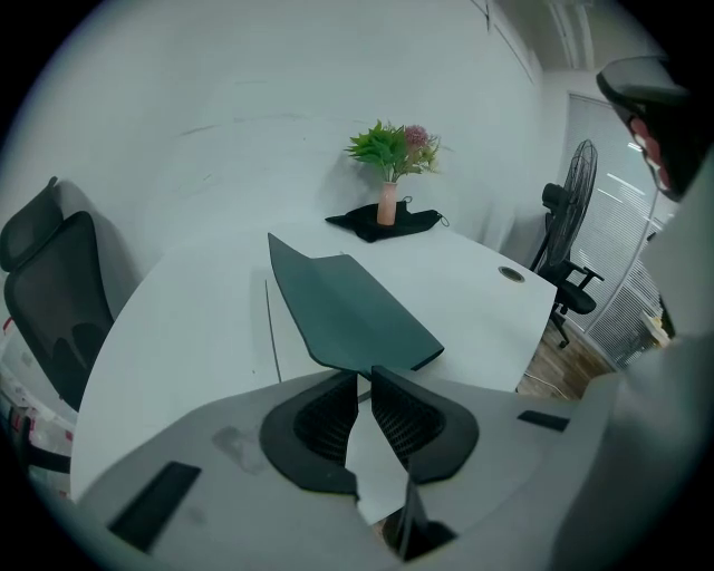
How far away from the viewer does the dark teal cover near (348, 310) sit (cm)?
Somewhere near 17.1 cm.

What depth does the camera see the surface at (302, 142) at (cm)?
36.7 cm or so.

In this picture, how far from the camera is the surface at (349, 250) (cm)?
Maybe 34.0 cm.

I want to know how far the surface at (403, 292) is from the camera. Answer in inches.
9.4 in or so.

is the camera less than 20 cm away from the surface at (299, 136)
no

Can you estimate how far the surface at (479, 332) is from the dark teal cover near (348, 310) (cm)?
It comes to 16.3 cm.

